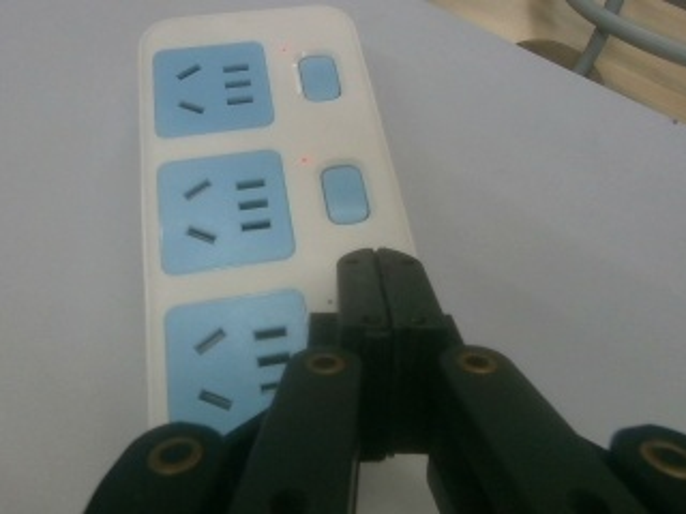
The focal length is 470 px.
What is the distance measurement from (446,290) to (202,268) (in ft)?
0.26

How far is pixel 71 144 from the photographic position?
0.16 meters

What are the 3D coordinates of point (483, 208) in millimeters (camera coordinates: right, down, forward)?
(49, -17, 165)

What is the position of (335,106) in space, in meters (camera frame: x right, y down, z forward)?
(-0.002, -0.046, 0.141)

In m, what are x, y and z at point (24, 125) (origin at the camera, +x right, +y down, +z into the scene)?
(-0.115, -0.048, 0.165)

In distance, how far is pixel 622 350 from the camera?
149mm

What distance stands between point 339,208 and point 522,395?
7.5cm

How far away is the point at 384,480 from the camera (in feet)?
0.39

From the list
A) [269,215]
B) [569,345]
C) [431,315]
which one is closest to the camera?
[431,315]

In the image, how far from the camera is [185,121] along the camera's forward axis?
13.4 centimetres

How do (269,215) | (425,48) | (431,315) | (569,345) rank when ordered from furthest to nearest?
(425,48), (569,345), (269,215), (431,315)

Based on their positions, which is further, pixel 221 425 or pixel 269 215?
pixel 269 215

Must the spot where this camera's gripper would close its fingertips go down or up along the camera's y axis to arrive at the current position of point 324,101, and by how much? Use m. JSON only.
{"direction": "up", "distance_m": 0.054}

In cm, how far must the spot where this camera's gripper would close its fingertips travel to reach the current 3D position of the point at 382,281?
2.3

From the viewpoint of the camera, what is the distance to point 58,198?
0.509 ft

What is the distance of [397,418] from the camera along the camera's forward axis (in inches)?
3.15

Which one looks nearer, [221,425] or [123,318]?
[221,425]

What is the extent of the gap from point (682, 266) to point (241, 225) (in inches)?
5.89

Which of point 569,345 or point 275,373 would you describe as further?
point 569,345

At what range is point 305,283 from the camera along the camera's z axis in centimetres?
11.8

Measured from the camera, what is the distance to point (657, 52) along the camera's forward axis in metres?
0.20

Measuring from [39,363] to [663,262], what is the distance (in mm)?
204

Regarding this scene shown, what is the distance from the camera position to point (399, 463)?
4.76 inches

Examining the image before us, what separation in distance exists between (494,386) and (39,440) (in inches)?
4.97

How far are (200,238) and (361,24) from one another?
127 mm

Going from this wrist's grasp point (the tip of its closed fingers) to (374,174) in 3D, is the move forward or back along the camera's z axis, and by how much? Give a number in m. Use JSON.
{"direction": "forward", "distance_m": 0.020}

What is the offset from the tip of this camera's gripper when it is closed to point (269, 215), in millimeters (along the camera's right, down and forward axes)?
(-26, -18, 12)
